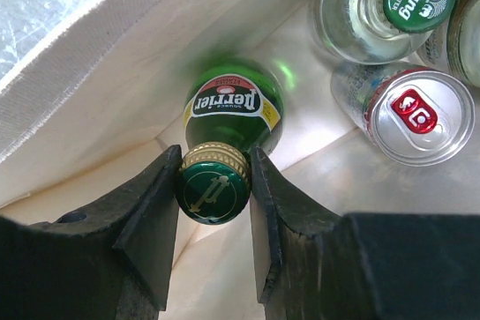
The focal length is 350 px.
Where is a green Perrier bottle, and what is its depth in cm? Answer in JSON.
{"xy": [233, 114], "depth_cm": 17.0}
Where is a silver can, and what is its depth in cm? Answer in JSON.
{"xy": [413, 109], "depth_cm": 17.9}
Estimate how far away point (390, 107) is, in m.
0.181
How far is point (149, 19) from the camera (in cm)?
10.5
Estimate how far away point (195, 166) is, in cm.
11.6
